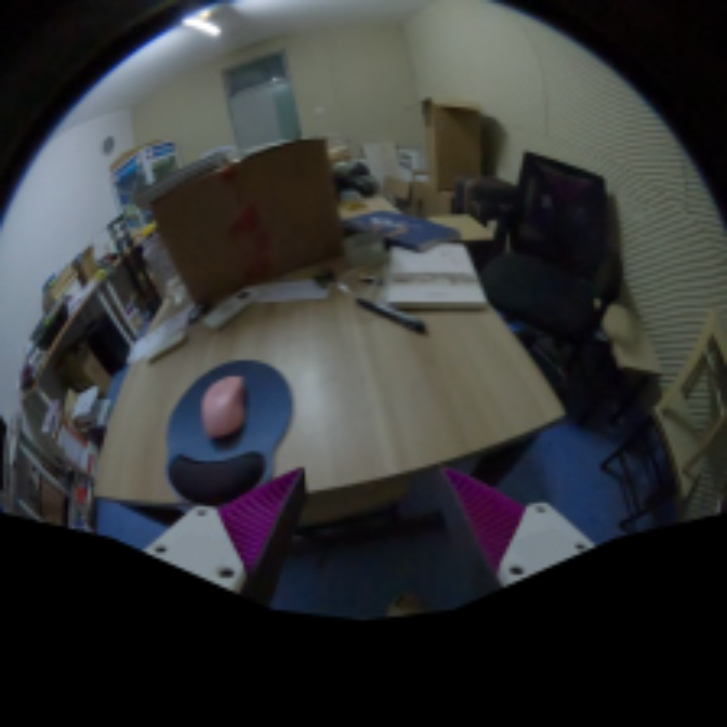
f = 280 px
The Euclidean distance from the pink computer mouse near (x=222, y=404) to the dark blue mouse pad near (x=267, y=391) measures 0.073 m.
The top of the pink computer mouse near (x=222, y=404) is 0.041 m above the table.
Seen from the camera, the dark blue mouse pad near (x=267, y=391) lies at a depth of 0.401 m.
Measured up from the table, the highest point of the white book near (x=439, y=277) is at 0.019 m.
